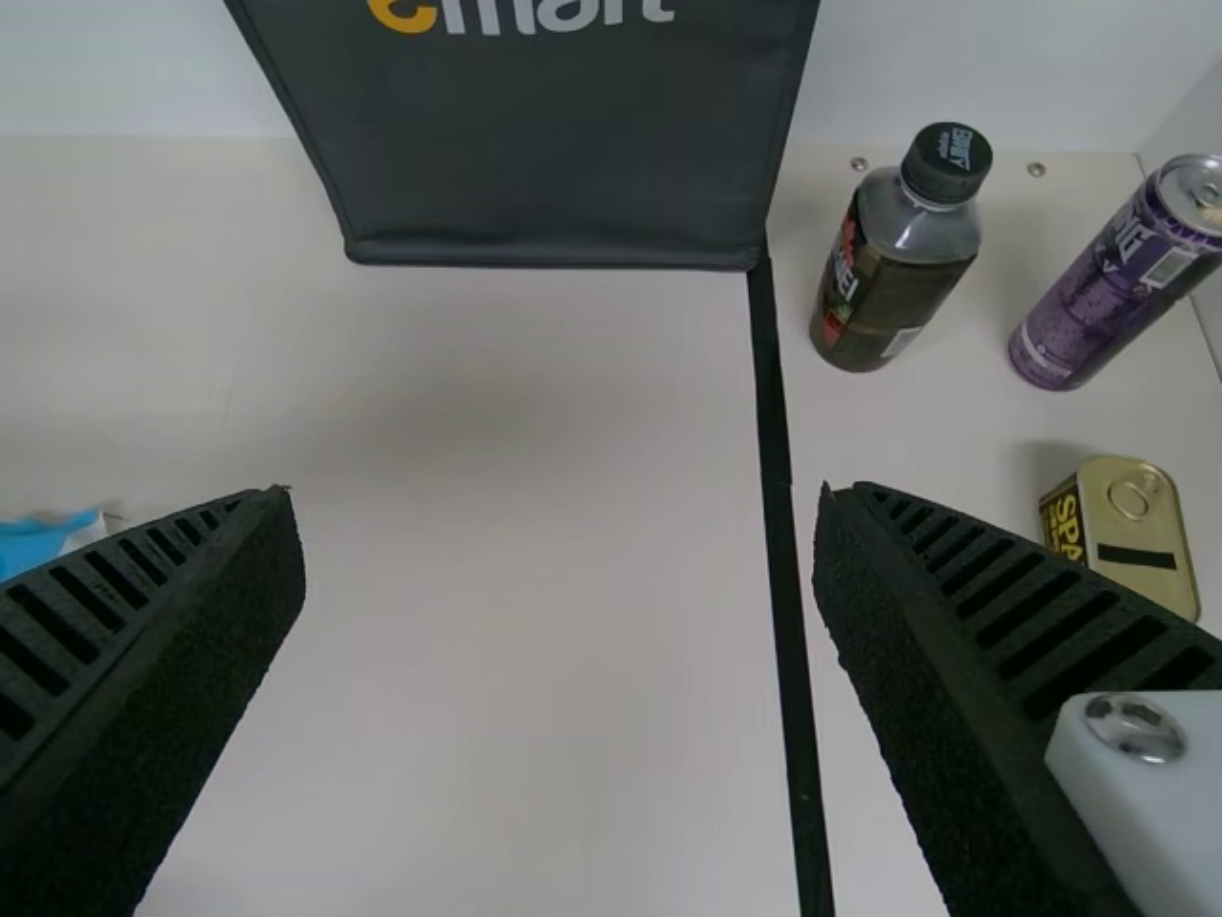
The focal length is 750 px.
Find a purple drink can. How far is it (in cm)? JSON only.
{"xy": [1156, 249], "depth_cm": 38.6}
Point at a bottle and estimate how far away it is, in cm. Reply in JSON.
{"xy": [905, 247], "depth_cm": 39.7}
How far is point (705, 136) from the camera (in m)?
0.446
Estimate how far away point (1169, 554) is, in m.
0.408
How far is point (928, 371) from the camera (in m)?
0.513
